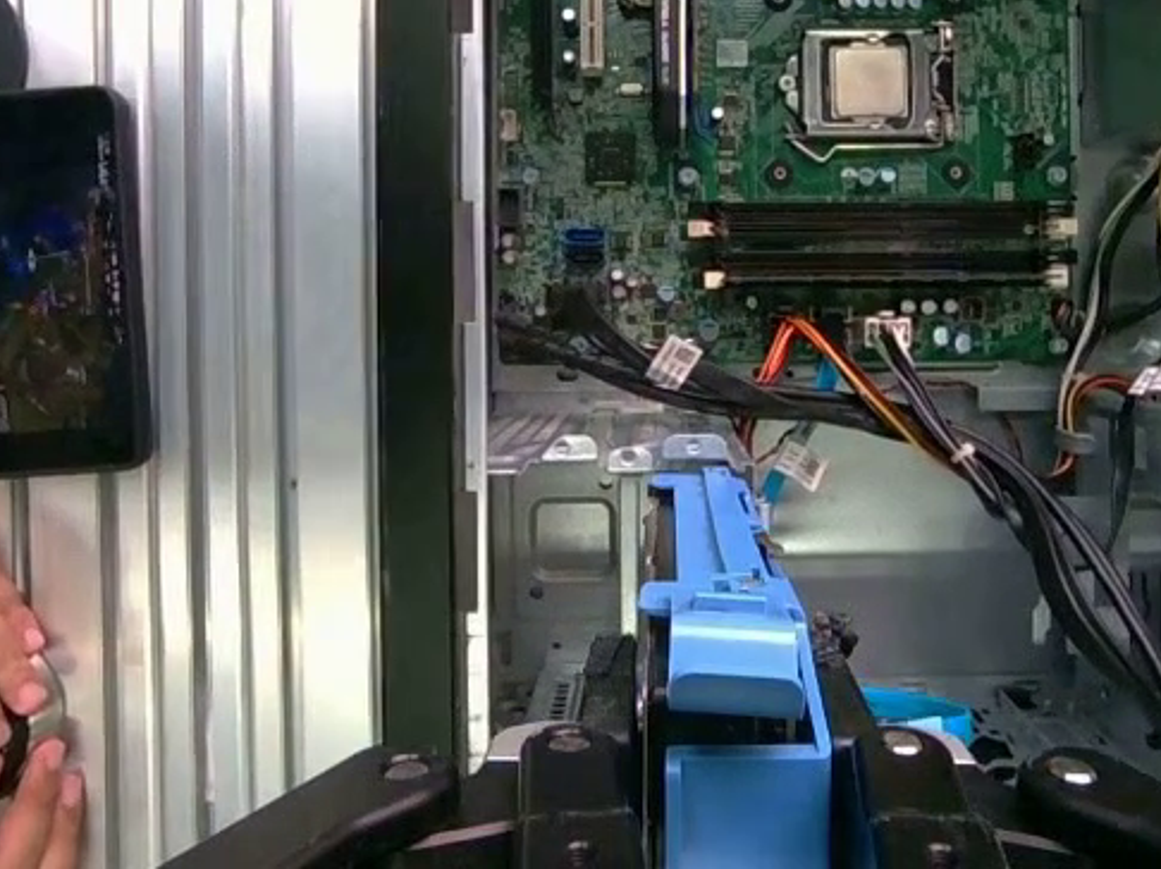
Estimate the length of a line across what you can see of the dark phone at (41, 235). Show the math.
Physical size ≈ 16.5 cm
Edge pixels: (32, 92), (56, 473)
Apparent size = √((56 − 32)² + (473 − 92)²) = 382 px
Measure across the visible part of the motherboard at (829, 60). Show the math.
Physical size ≈ 24.2 cm
Edge pixels: (498, 60), (1066, 60)
Apparent size = 1066 − 498 = 568 px
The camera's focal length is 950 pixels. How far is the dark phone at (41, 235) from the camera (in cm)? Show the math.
Distance = focal length × physical size / apparent size = 950 × 16.5 / 382 = 41.0 cm
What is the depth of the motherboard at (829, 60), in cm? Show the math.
Distance = focal length × physical size / apparent size = 950 × 24.2 / 568 = 40.5 cm
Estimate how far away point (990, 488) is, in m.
0.34
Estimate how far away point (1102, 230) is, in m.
0.40
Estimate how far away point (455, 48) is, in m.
0.25
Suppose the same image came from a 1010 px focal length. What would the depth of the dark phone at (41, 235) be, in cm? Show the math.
Distance = focal length × physical size / apparent size = 1010 × 16.5 / 382 = 43.6 cm
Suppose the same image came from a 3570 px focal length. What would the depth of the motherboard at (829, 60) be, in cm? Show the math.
Distance = focal length × physical size / apparent size = 3570 × 24.2 / 568 = 152.1 cm
